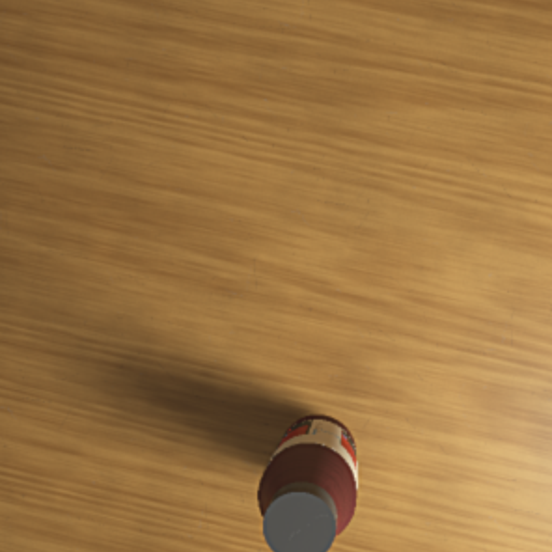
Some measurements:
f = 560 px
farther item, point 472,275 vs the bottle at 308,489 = point 472,275
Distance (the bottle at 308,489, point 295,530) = 0.7 inches
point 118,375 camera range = 13.8 inches
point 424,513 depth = 12.6 inches
